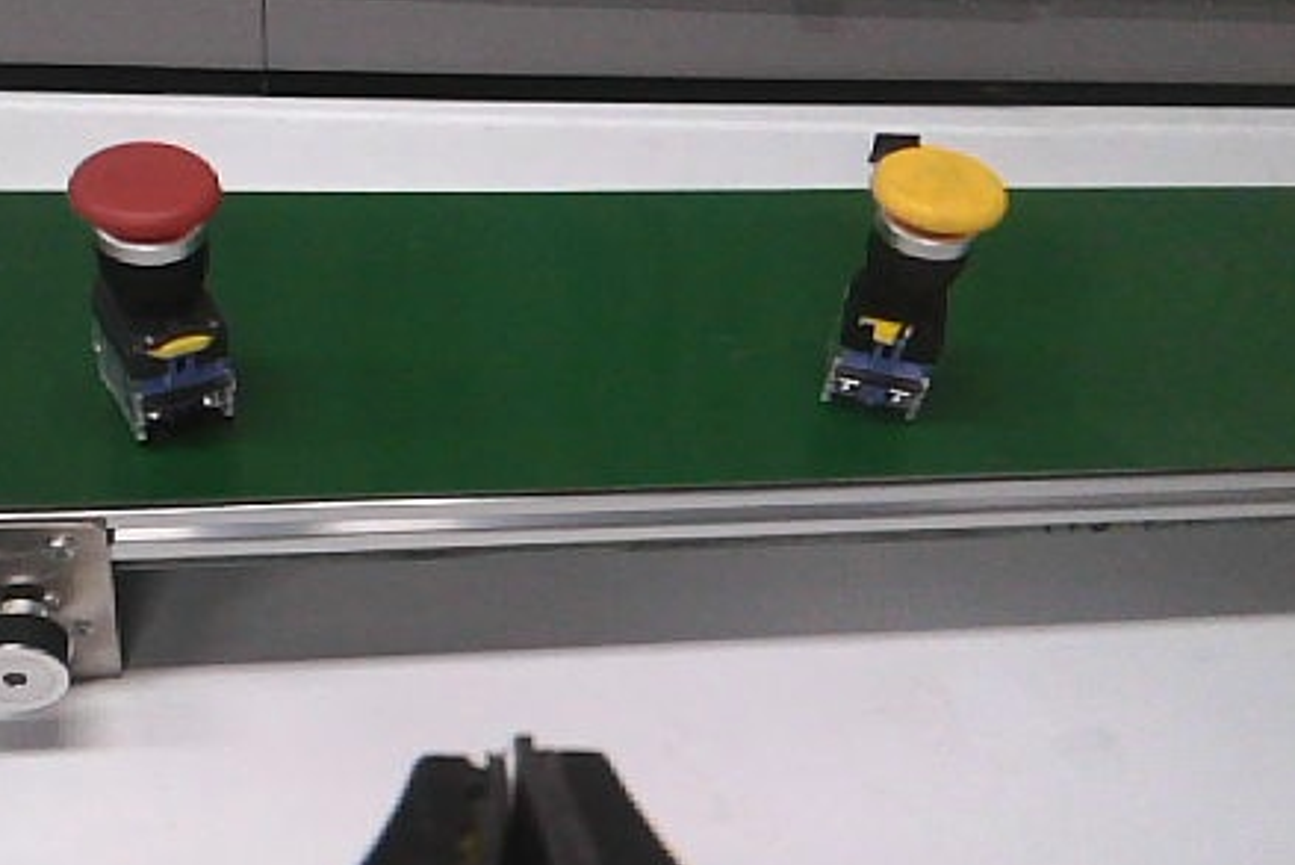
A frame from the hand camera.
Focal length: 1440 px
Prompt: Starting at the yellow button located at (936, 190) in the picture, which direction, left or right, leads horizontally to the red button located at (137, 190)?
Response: left

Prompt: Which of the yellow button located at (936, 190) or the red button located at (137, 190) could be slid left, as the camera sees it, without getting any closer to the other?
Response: the red button

